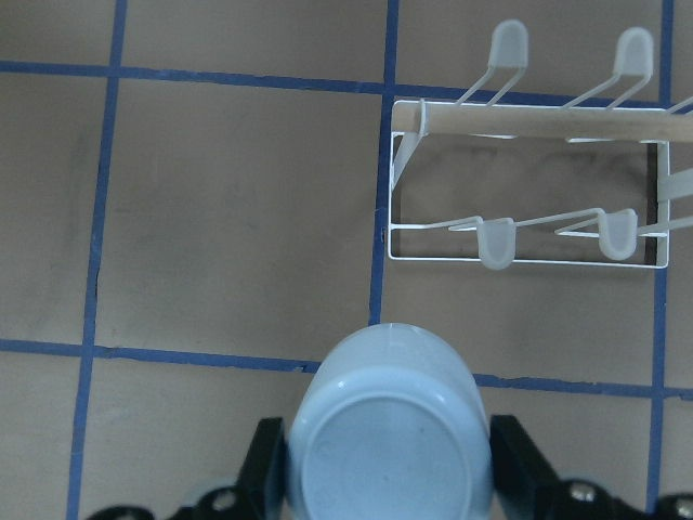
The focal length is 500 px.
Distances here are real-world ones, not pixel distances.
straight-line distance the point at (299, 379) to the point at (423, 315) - 11.7cm
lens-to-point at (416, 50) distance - 43.2cm
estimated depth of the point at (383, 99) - 43.1cm
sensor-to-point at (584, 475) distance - 41.5cm
